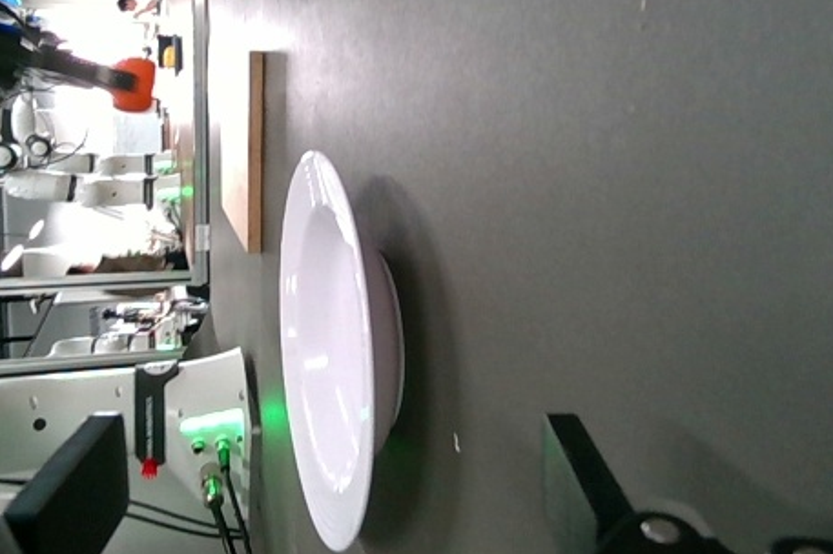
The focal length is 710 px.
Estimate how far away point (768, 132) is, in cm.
14.8
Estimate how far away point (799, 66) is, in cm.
14.1
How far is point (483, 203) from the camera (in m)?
0.276
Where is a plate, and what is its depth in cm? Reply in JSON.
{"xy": [343, 354], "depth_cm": 43.5}
